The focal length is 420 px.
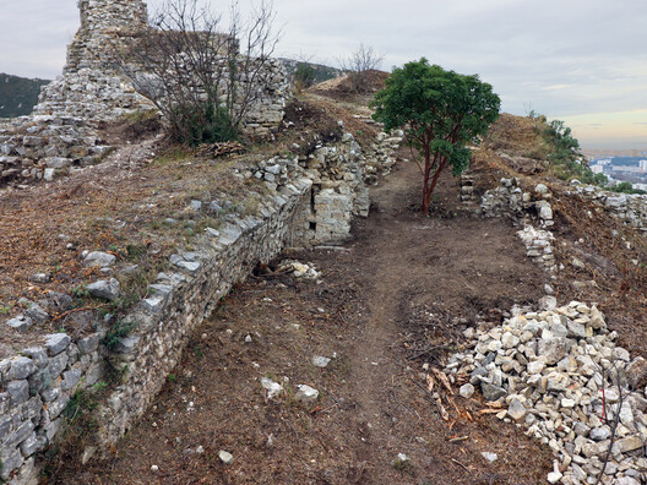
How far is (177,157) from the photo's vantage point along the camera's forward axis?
9.79m

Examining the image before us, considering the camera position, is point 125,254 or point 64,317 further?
point 125,254

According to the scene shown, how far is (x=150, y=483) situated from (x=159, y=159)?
7.31 meters

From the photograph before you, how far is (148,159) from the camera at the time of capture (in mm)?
9811

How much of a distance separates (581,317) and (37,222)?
8.08 meters

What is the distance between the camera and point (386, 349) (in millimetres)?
6549

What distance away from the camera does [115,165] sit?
9580 mm

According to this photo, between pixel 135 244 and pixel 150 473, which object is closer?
pixel 150 473

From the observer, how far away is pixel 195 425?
4.64 meters

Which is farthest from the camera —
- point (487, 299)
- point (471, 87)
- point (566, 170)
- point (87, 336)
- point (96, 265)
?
point (566, 170)

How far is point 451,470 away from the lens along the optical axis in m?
4.64

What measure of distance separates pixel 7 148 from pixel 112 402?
857cm

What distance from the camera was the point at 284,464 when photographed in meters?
4.38

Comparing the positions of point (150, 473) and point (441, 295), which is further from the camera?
point (441, 295)

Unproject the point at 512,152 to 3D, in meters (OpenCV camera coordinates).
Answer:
(7.74, -3.68, 16.59)

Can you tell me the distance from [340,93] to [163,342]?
20604 millimetres

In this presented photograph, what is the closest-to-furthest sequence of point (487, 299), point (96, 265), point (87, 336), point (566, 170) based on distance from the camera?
point (87, 336) < point (96, 265) < point (487, 299) < point (566, 170)

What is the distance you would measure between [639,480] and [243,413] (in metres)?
4.34

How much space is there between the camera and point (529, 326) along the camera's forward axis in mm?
6107

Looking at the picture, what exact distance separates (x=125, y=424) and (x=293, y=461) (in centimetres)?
171

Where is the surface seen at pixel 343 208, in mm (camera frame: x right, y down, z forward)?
(548, -878, 10905)

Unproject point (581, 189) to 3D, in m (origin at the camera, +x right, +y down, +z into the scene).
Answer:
(7.42, -1.53, 11.54)

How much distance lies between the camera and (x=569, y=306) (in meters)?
6.67
